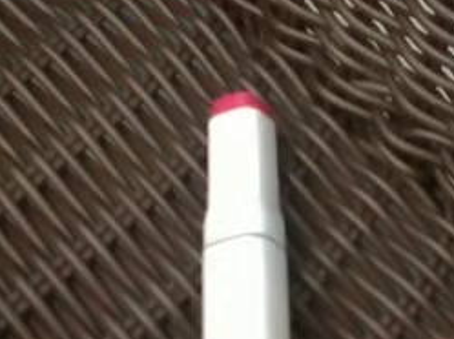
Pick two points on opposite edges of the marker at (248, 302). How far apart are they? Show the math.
True size: about 1.8 cm
Edge pixels: (202, 304), (289, 301)
Size in pixels = sqrt((289 - 202)^2 + (304 - 301)^2) = 87 px
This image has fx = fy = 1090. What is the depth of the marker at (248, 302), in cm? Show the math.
Distance from the camera = focal length * true size / size in pixels = 1090 * 1.8 / 87 = 22.6 cm
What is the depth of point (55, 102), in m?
0.266
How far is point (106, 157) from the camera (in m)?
0.260
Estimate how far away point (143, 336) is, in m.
0.240
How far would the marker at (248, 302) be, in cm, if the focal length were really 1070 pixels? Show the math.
Distance from the camera = focal length * true size / size in pixels = 1070 * 1.8 / 87 = 22.1 cm
